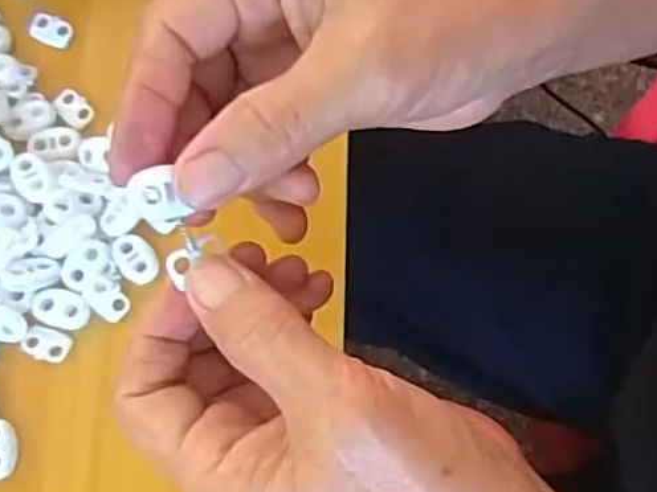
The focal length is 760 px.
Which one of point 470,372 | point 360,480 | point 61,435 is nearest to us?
point 360,480

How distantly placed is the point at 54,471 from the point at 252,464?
13.5cm

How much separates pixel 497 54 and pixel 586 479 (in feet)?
1.139

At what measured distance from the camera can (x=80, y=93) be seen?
1.158ft

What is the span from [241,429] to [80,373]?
0.402 feet

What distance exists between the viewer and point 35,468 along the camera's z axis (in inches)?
11.96

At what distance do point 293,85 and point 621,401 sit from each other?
0.282 metres

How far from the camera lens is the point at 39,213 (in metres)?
0.327

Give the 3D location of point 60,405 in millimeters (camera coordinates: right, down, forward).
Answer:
(-106, 64, 311)

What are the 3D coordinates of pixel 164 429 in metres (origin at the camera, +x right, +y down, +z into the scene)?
(-0.046, 0.052, 0.216)

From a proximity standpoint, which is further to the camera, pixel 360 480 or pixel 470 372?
pixel 470 372

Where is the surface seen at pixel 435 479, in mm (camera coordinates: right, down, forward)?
(28, 62, 194)

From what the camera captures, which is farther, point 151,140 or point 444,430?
point 151,140

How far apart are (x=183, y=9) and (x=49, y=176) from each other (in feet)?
0.445

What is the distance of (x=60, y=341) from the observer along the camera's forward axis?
0.315 m

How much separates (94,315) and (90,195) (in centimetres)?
5.1

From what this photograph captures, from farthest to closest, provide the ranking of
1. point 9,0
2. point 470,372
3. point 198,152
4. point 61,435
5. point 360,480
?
point 470,372 → point 9,0 → point 61,435 → point 198,152 → point 360,480

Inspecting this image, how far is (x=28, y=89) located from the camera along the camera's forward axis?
351 millimetres

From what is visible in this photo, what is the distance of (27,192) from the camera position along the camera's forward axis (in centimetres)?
32.8

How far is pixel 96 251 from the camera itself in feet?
1.060

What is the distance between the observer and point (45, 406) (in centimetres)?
31.0

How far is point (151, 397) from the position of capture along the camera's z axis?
0.727 feet

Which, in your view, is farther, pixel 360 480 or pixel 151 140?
pixel 151 140
